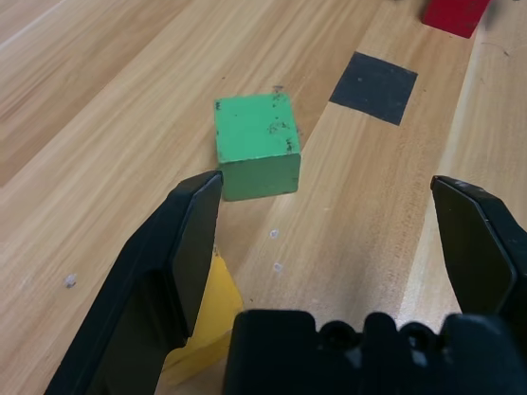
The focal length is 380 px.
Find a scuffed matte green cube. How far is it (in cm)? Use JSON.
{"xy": [258, 139], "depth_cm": 18.4}
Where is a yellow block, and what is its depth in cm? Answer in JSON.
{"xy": [207, 347], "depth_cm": 13.5}
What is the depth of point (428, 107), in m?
0.26
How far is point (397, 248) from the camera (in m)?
0.20
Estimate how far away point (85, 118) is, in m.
0.23
